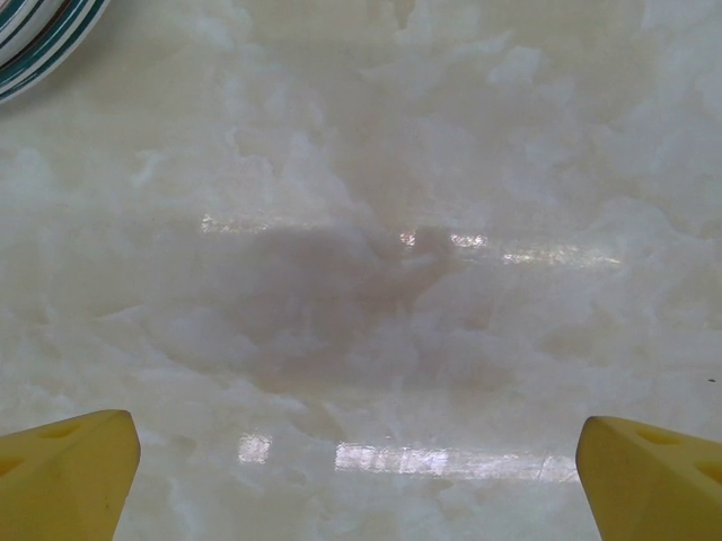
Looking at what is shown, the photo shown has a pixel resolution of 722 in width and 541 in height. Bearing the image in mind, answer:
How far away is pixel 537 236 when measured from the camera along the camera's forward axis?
7.31 inches

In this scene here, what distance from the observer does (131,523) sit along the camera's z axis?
21.4 centimetres

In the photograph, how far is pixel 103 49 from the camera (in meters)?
0.172

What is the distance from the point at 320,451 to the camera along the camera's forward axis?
8.11 inches

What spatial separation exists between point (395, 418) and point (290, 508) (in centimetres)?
6.9

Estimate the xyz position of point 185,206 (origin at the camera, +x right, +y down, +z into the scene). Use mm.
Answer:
(-70, -28, 184)

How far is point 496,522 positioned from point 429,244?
141 mm

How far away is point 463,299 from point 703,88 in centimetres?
12.5

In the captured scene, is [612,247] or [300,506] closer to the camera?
[612,247]

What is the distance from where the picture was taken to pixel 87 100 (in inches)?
6.91

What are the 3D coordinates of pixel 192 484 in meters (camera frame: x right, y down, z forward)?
(-0.077, 0.100, 0.210)

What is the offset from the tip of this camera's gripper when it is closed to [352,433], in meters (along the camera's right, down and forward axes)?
(-0.001, 0.039, 0.110)

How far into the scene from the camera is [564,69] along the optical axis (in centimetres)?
17.2

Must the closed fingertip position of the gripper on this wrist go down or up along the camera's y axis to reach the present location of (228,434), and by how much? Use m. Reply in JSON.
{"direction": "down", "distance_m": 0.040}

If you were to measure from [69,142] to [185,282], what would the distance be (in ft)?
0.239

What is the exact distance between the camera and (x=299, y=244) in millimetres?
187

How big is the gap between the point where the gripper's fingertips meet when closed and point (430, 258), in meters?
0.107

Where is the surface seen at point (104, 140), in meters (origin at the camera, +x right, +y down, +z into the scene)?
(-0.101, -0.054, 0.179)

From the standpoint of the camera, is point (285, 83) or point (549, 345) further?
point (549, 345)

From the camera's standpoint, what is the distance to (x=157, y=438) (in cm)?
20.5

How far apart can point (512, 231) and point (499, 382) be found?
0.068 meters

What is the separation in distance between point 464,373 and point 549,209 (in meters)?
0.080

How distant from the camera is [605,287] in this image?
7.48 inches

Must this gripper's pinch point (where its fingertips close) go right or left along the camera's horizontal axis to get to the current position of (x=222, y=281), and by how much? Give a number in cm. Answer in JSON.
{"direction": "left", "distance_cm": 5.7}
